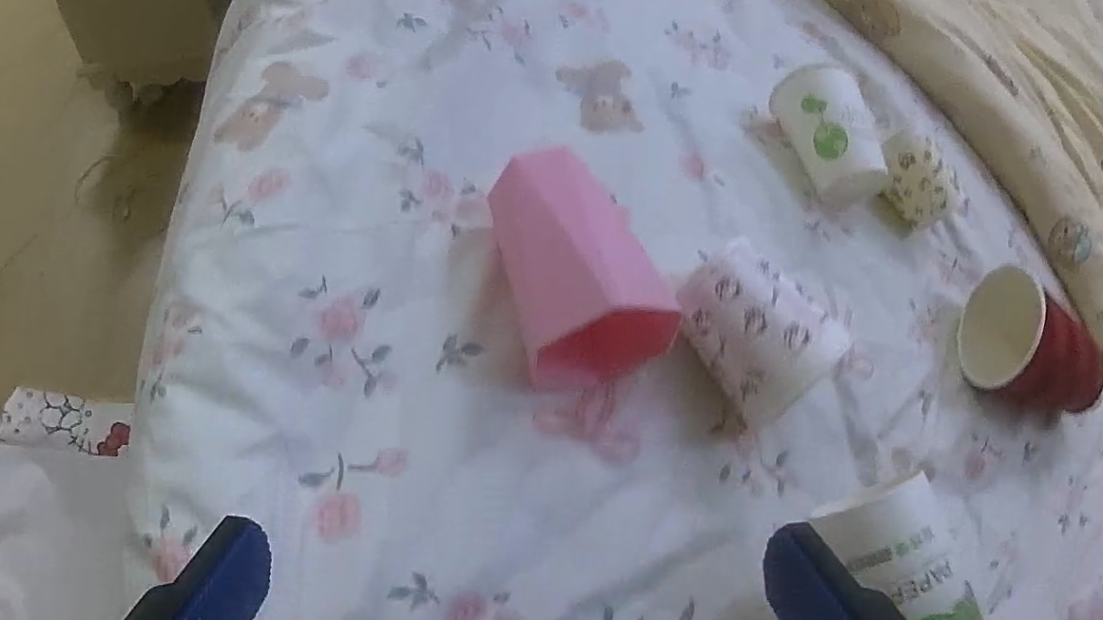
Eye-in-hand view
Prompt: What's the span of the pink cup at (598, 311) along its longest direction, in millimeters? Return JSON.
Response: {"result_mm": 107}

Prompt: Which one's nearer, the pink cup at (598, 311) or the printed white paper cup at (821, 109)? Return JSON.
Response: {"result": "pink cup"}

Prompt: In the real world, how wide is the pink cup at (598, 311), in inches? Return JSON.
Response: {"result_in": 2.2}

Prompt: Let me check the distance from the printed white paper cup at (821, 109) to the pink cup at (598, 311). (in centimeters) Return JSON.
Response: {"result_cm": 24.4}

